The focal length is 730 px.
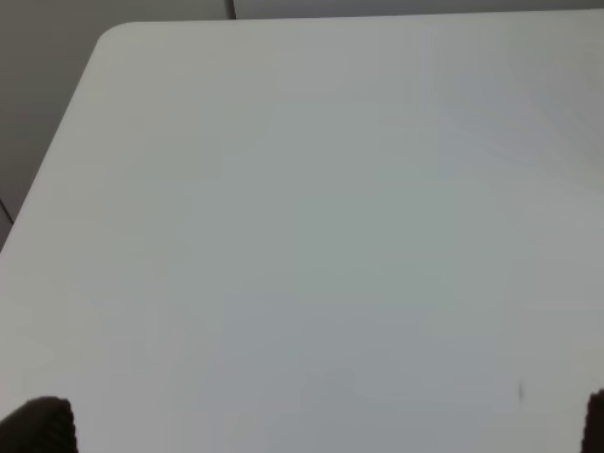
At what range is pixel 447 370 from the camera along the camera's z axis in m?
0.420

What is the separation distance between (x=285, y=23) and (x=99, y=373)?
37.1cm

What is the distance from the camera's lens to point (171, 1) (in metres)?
0.714

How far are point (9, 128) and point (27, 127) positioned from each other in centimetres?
2.3

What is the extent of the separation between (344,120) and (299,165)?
0.059 metres

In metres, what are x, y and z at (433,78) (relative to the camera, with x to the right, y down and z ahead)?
(0.107, -0.120, 0.599)

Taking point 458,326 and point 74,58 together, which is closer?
point 458,326

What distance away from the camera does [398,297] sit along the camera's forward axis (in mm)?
456

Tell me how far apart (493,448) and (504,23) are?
39.2cm

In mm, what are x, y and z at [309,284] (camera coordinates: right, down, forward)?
(5, 37, 467)

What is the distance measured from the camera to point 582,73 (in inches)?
23.19

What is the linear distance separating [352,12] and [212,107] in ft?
0.643

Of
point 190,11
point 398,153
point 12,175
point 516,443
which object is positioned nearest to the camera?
point 516,443

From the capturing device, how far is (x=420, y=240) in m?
0.486

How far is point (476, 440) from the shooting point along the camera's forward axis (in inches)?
15.44

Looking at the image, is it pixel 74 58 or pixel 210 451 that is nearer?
pixel 210 451

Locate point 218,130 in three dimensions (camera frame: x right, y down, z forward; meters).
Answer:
(-0.065, -0.075, 0.573)

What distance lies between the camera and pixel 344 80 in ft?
1.982

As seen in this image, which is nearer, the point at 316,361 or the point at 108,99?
the point at 316,361

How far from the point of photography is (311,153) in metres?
0.548

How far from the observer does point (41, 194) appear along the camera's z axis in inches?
21.12

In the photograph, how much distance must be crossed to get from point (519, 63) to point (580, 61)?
0.155ft

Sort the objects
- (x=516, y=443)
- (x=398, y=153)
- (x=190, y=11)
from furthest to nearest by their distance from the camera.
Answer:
(x=190, y=11), (x=398, y=153), (x=516, y=443)
